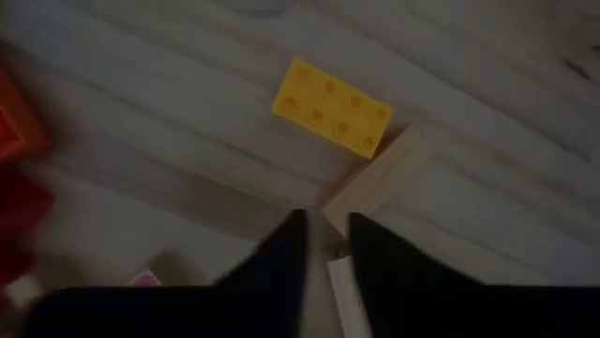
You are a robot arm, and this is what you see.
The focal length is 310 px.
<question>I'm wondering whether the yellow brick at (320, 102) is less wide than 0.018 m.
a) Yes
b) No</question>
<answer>b) No</answer>
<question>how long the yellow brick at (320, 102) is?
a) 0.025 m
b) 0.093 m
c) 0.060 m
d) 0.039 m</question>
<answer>c) 0.060 m</answer>
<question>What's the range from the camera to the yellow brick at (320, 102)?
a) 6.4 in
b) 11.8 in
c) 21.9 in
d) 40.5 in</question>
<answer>a) 6.4 in</answer>
